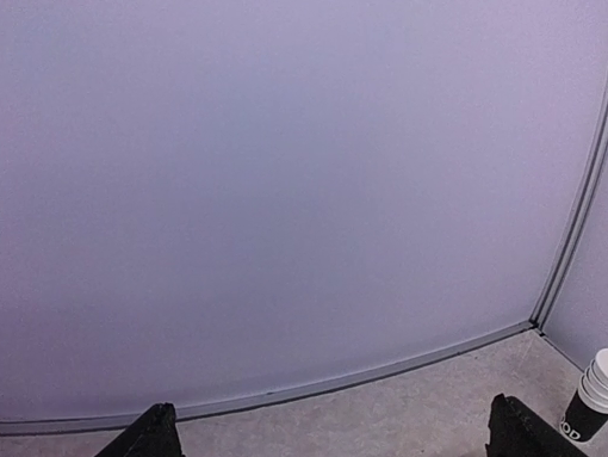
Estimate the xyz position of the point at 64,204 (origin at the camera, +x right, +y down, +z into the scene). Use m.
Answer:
(-0.262, -0.024, 0.411)

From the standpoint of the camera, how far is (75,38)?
1.128ft

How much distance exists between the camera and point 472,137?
57.8cm

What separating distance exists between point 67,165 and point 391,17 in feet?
1.326

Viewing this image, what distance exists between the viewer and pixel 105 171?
1.358 feet

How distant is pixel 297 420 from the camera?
58.8cm

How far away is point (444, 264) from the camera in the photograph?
672 millimetres

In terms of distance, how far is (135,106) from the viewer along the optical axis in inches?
15.65

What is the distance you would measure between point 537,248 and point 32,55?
88.9 cm

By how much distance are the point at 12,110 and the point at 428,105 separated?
0.499 meters

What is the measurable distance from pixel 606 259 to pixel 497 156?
0.386 meters

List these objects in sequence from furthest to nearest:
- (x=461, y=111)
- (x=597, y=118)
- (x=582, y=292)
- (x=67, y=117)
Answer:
(x=582, y=292)
(x=597, y=118)
(x=461, y=111)
(x=67, y=117)

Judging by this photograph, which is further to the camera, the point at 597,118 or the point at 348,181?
the point at 597,118

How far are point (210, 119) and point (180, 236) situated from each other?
0.459 feet

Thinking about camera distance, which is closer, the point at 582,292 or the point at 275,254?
the point at 275,254

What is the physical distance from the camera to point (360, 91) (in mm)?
483

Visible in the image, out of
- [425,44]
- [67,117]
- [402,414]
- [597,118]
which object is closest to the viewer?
[67,117]

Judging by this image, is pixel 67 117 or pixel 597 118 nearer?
pixel 67 117

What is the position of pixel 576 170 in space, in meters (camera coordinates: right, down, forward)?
(0.546, -0.116, 0.719)

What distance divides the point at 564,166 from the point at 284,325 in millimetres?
595

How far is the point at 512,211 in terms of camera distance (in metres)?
0.687

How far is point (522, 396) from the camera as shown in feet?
2.127

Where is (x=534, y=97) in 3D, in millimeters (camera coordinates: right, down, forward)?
(373, -213, 591)
